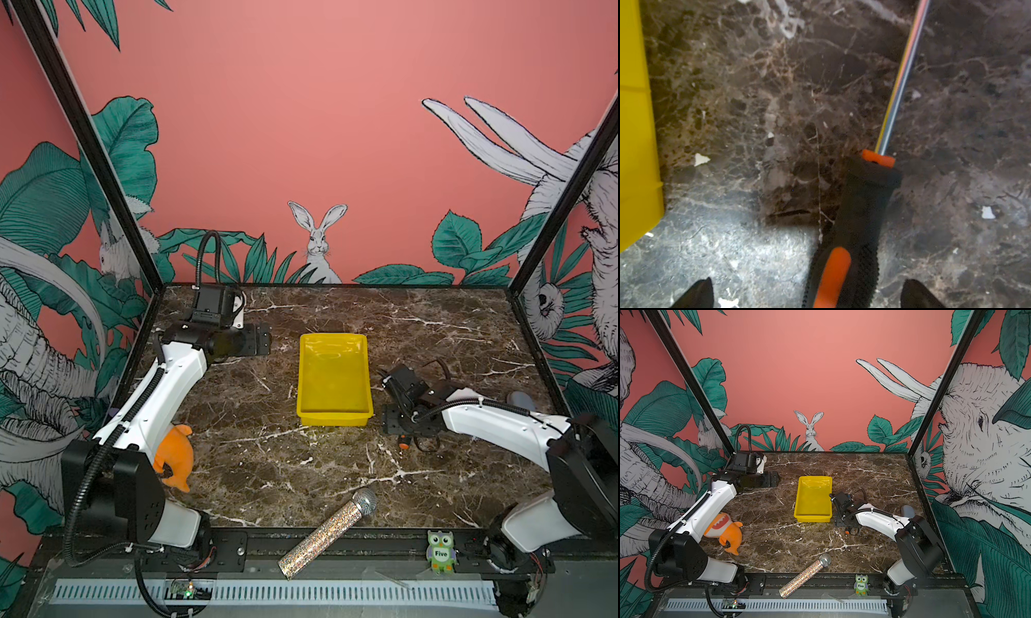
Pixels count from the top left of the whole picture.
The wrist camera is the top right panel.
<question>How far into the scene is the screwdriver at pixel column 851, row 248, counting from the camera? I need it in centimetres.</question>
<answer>The screwdriver at pixel column 851, row 248 sits about 10.2 cm away.</answer>
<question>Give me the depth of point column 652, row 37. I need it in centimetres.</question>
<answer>About 10.5 cm from the camera.</answer>
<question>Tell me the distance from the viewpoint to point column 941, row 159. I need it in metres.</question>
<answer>Depth: 0.121 m.</answer>
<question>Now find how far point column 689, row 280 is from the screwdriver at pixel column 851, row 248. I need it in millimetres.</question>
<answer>Approximately 94 mm.</answer>
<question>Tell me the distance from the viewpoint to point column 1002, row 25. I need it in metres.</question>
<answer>Roughly 0.113 m.</answer>
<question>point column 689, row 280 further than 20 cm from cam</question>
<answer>Nope</answer>
